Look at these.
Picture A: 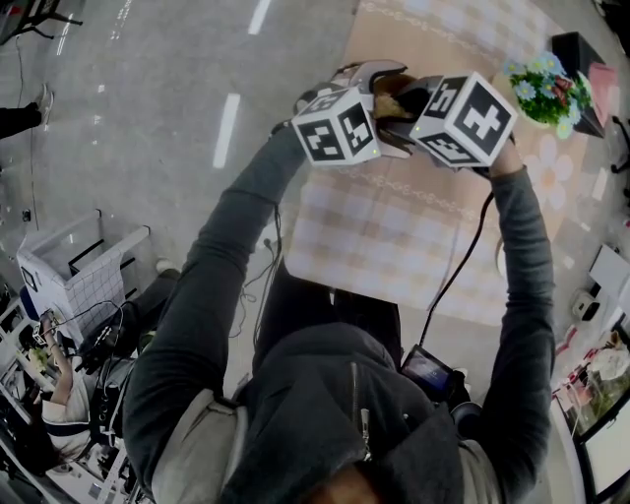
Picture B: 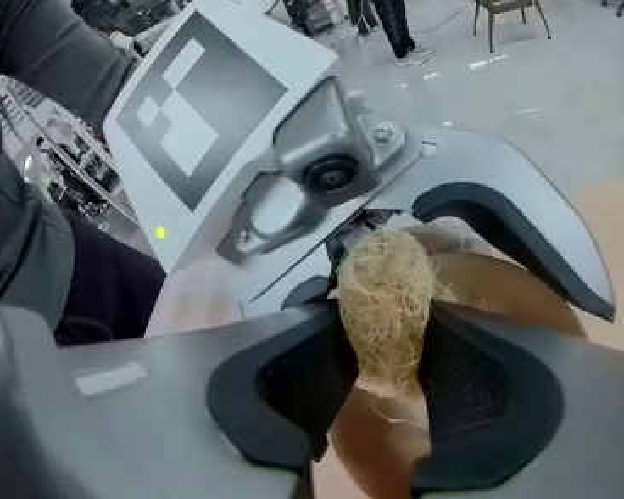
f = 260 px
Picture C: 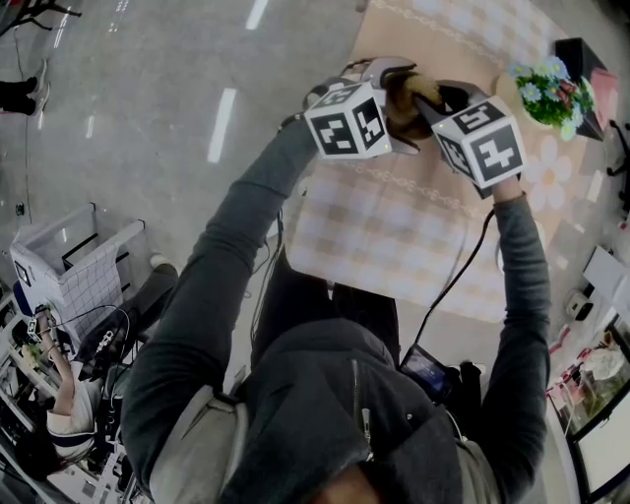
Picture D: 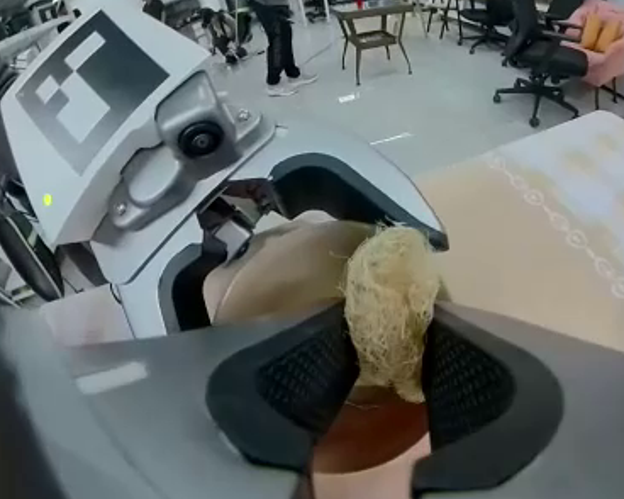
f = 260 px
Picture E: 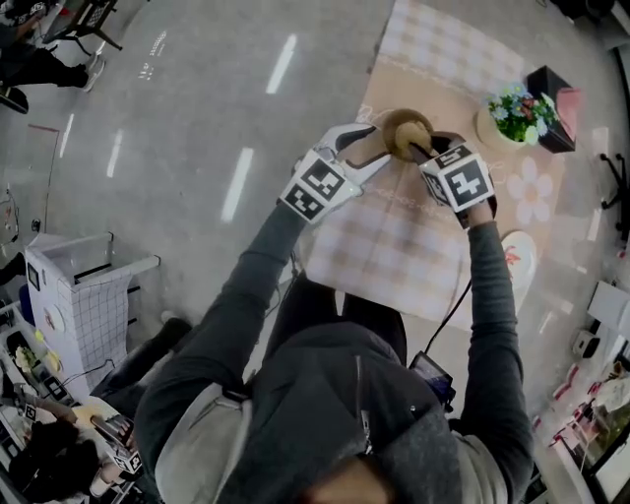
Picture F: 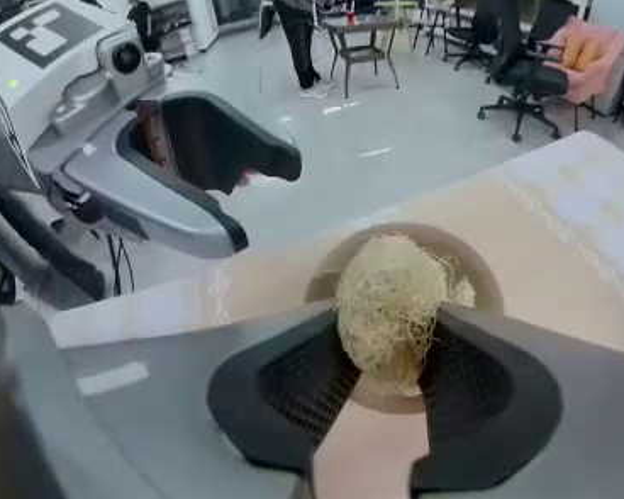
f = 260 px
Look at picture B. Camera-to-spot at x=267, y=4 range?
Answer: The camera is separated from the spot at x=267, y=4 by 423.4 centimetres.
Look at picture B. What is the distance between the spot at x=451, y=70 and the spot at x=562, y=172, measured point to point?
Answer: The Euclidean distance from the spot at x=451, y=70 to the spot at x=562, y=172 measures 134.4 centimetres.
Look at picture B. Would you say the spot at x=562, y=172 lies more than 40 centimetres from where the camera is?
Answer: Yes
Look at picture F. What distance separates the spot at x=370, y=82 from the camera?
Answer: The distance from the camera to the spot at x=370, y=82 is 223.0 centimetres.
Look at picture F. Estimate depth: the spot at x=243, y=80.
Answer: The distance between the lens and the spot at x=243, y=80 is 293.0 centimetres.
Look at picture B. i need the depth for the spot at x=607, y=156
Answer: The spot at x=607, y=156 has a depth from the camera of 59.5 centimetres.
